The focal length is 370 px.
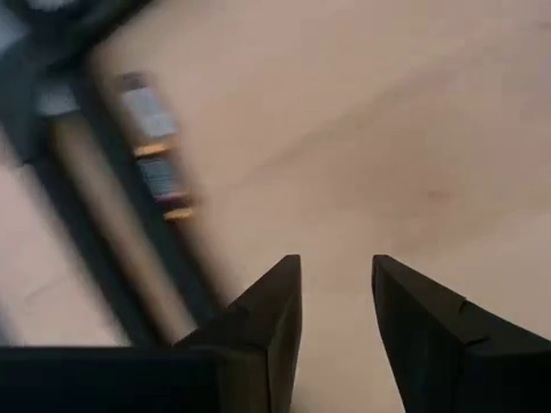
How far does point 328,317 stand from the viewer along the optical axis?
0.755 feet

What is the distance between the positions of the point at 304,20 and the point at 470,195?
0.431 ft

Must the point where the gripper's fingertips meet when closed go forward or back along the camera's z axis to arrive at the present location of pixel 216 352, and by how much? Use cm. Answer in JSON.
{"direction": "back", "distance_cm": 6.8}

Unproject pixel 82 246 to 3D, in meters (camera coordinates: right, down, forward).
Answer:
(-0.125, 0.026, 0.250)

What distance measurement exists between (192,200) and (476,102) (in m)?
0.174

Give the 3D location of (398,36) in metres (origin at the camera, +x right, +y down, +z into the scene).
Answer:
(0.065, -0.089, 0.190)

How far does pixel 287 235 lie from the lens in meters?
0.228

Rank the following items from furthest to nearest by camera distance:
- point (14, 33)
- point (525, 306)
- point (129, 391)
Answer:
1. point (14, 33)
2. point (525, 306)
3. point (129, 391)

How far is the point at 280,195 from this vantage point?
0.737ft

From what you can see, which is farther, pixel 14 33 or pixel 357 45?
pixel 14 33

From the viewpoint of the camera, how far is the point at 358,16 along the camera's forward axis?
19.4cm

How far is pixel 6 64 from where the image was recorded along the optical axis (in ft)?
0.760

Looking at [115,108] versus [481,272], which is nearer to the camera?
[481,272]

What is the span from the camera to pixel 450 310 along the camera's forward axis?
0.226 ft

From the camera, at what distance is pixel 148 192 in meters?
0.236

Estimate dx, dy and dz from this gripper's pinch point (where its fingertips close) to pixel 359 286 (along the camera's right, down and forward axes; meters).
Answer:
(0.033, 0.028, 0.113)

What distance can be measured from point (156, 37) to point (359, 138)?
0.136 meters

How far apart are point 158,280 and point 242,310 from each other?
18.7 centimetres

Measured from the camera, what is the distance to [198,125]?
0.231 m

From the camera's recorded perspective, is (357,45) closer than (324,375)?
Yes

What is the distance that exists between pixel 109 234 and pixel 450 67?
22.5 centimetres

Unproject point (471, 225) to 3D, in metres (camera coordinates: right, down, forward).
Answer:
(0.108, 0.010, 0.197)

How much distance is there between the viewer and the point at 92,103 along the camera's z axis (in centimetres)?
23.2

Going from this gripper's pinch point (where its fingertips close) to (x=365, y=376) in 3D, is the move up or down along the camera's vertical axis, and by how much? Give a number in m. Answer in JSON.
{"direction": "down", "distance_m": 0.088}

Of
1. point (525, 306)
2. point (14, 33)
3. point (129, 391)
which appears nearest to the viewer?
point (129, 391)

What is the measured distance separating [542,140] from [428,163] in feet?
0.186

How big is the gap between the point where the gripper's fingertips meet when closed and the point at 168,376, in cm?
7.8
